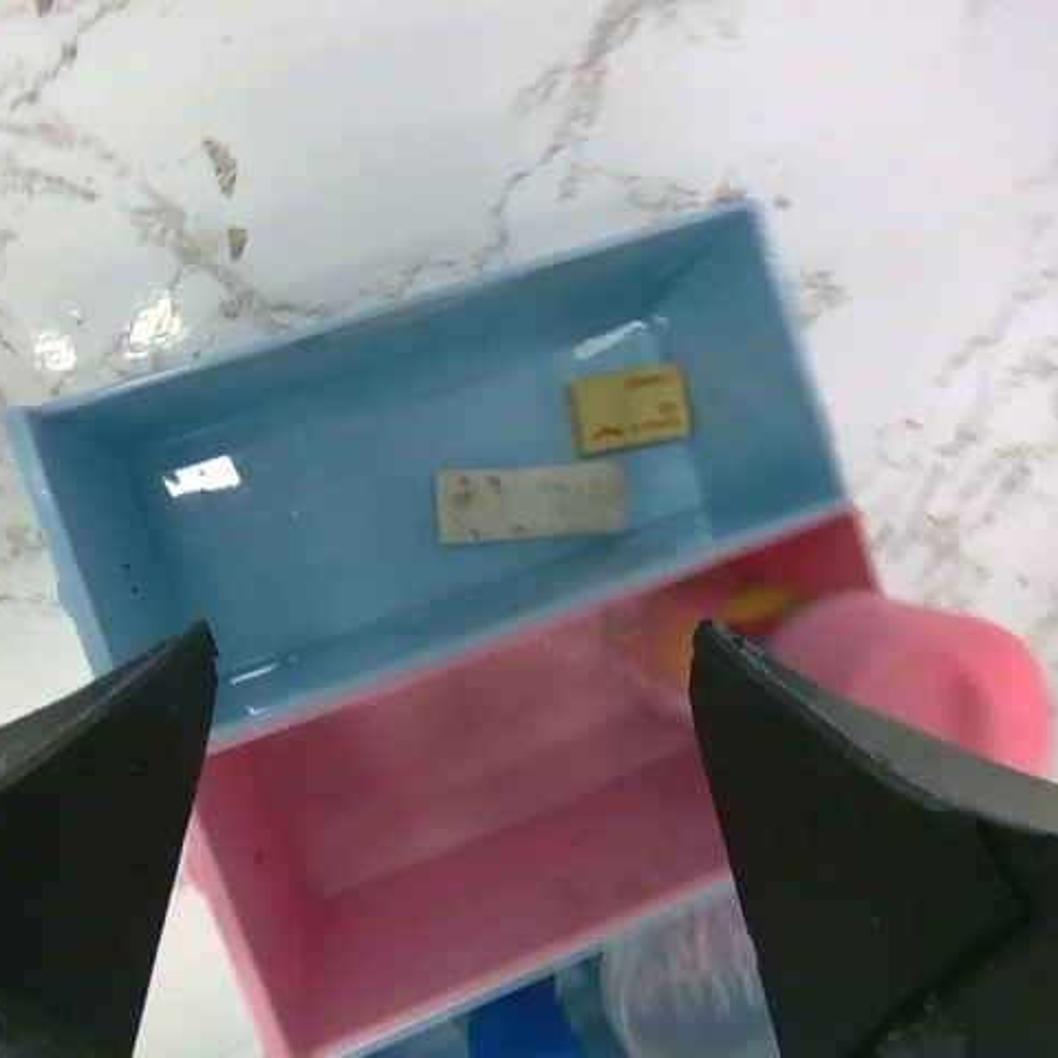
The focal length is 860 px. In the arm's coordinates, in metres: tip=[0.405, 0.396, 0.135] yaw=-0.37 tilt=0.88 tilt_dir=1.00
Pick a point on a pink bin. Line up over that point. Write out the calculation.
Pink bin: pixel (488, 818)
Going straight down, the gripper lands at: (370, 598)
Error right in the picture: about 0.035 m
Error up in the picture: about -0.069 m
Picture right, in the arm's axes = (cos(yaw), sin(yaw)) = (cos(-0.37), sin(-0.37)) = (0.932, -0.362)
Picture up, in the arm's axes = (-sin(yaw), cos(yaw)) = (0.362, 0.932)
Move = error right * picture right + error up * picture up = 0.035 * (0.932, -0.362) + (-0.069) * (0.362, 0.932) = (0.008, -0.077) m
New position = tip + move = (0.405, 0.396) + (0.008, -0.077) = (0.413, 0.319) m
Distance to move = sqrt(0.008^2 + (-0.077)^2) = 0.077 m
Lined up before moving (within 0.02 m)? 0.077 >= 0.02, so no
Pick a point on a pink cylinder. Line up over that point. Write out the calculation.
Pink cylinder: pixel (907, 673)
Going straight down, the gripper lands at: (370, 598)
Error right in the picture: about 0.072 m
Error up in the picture: about -0.003 m
Picture right, in the arm's axes = (cos(yaw), sin(yaw)) = (cos(-0.37), sin(-0.37)) = (0.932, -0.362)
Picture up, in the arm's axes = (-sin(yaw), cos(yaw)) = (0.362, 0.932)
Move = error right * picture right + error up * picture up = 0.072 * (0.932, -0.362) + (-0.003) * (0.362, 0.932) = (0.066, -0.029) m
New position = tip + move = (0.405, 0.396) + (0.066, -0.029) = (0.471, 0.367) m
Distance to move = sqrt(0.066^2 + (-0.029)^2) = 0.072 m
Lined up before moving (within 0.02 m)? 0.072 >= 0.02, so no
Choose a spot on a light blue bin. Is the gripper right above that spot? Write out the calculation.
Light blue bin: pixel (314, 554)
Going straight down, the gripper lands at: (370, 598)
Error right in the picture: about -0.016 m
Error up in the picture: about 0.013 m
Picture right, in the arm's axes = (cos(yaw), sin(yaw)) = (cos(-0.37), sin(-0.37)) = (0.932, -0.362)
Picture up, in the arm's axes = (-sin(yaw), cos(yaw)) = (0.362, 0.932)
Move = error right * picture right + error up * picture up = -0.016 * (0.932, -0.362) + 0.013 * (0.362, 0.932) = (-0.010, 0.018) m
New position = tip + move = (0.405, 0.396) + (-0.010, 0.018) = (0.395, 0.414) m
Distance to move = sqrt((-0.010)^2 + 0.018^2) = 0.021 m
Lined up (within 0.02 m)? 0.021 >= 0.02, so no
